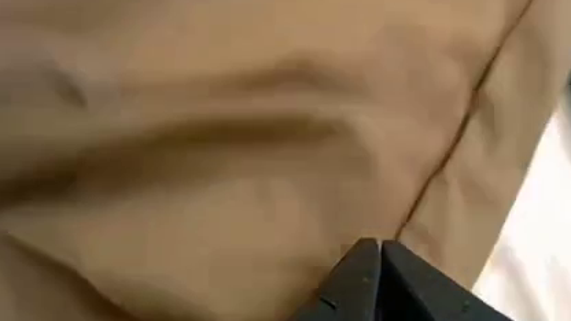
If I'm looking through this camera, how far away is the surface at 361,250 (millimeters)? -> ~94 mm
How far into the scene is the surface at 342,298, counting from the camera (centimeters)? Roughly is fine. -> ~7 cm
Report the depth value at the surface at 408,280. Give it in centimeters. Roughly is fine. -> ~8 cm
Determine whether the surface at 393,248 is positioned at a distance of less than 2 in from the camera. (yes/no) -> no
